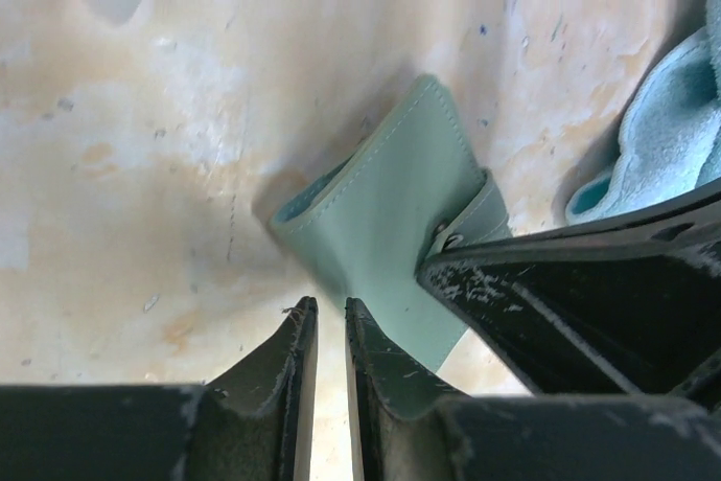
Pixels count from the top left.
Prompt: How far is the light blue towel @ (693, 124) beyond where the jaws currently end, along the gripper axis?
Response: 4.6 in

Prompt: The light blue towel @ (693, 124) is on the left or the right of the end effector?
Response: Right

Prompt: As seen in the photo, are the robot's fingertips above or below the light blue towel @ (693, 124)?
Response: Below

